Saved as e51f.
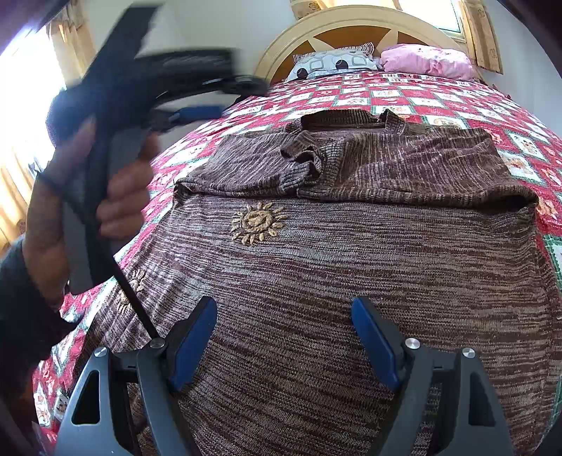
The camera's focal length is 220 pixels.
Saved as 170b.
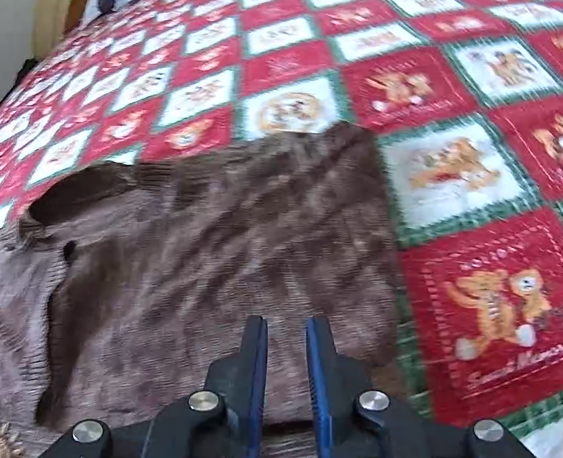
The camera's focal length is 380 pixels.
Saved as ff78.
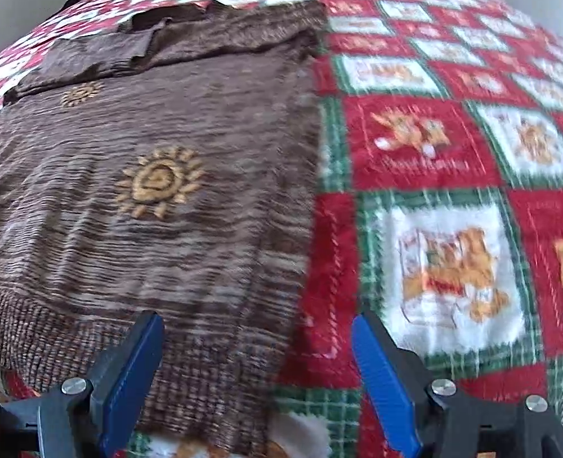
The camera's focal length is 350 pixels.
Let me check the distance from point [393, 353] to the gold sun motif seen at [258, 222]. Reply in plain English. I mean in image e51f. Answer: A straight line from point [393, 353] to the gold sun motif seen at [258, 222] would be 15.2 cm long.
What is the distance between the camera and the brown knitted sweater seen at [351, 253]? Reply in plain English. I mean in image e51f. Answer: The range from the camera to the brown knitted sweater seen at [351, 253] is 13.5 cm.
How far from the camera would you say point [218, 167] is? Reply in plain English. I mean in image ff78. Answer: Point [218, 167] lies at roughly 18.5 cm from the camera.
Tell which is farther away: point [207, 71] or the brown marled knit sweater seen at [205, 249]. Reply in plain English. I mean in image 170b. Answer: Comparing point [207, 71] with the brown marled knit sweater seen at [205, 249], the object at greater depth is point [207, 71].
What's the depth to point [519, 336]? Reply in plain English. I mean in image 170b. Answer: Along the camera's viewing axis, point [519, 336] is 13.2 cm out.
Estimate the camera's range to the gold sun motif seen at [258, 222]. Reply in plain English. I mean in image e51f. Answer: The distance between the camera and the gold sun motif seen at [258, 222] comes out to 19.0 cm.
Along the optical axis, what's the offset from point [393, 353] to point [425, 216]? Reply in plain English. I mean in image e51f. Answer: Point [425, 216] is farther from the camera than point [393, 353] by 6.8 cm.
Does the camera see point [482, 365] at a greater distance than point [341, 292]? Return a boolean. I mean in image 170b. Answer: false
